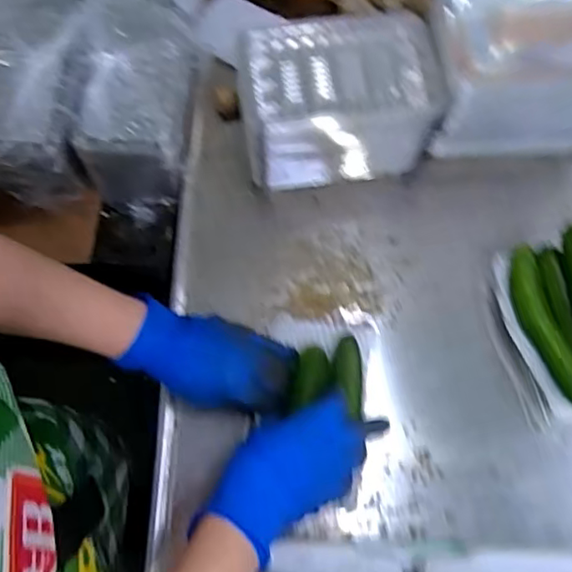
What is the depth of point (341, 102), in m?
0.55
